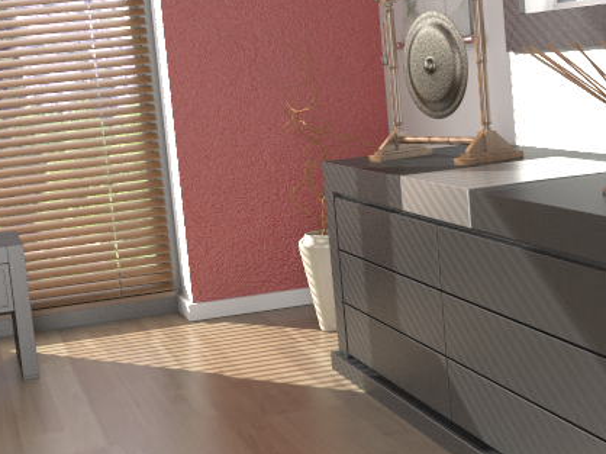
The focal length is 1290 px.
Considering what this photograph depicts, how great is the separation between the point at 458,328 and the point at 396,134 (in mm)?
861

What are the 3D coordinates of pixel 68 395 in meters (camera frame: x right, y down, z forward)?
(-0.68, 0.49, 3.72)

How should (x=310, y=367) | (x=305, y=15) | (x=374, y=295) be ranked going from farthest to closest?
(x=305, y=15) → (x=310, y=367) → (x=374, y=295)

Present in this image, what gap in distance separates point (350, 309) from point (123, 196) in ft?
4.67

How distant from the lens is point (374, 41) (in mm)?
4718

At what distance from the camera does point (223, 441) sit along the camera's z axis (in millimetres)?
3131

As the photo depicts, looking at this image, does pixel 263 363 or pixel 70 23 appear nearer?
pixel 263 363

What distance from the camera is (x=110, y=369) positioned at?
4.00 meters

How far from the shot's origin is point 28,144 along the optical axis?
15.0ft

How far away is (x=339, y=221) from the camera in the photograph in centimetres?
356

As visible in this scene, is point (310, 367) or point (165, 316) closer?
point (310, 367)

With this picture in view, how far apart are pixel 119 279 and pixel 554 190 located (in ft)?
8.33

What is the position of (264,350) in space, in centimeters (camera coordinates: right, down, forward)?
(-12, 39, 407)

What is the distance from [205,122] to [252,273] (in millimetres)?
577

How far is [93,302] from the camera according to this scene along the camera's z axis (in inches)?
185

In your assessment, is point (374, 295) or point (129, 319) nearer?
point (374, 295)

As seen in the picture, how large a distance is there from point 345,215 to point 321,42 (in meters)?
1.32

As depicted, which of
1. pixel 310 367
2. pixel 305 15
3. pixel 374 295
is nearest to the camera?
pixel 374 295

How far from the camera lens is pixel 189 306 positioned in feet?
15.1

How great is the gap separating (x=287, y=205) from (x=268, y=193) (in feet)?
0.27

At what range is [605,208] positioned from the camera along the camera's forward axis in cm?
221

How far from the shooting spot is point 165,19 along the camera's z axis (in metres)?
4.50

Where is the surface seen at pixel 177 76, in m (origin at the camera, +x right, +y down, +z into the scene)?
(-0.44, -0.53, 4.53)
